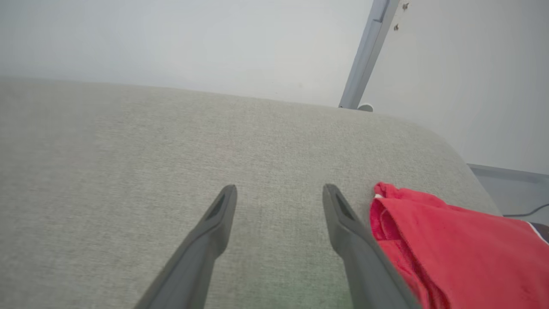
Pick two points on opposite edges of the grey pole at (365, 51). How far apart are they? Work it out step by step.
True size ≈ 4.7 cm
Edges: (357, 49), (377, 56)
Size in pixels = √((377 − 357)² + (56 − 49)²) = 21 px
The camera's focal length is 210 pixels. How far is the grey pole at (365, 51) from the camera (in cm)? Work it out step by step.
Distance = focal length × true size / size in pixels = 210 × 4.7 / 21 = 47.0 cm
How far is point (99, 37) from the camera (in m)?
0.434
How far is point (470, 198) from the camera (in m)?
0.237
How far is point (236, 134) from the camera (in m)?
0.268
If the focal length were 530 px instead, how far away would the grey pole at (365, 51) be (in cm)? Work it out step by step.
Distance = focal length × true size / size in pixels = 530 × 4.7 / 21 = 118.6 cm
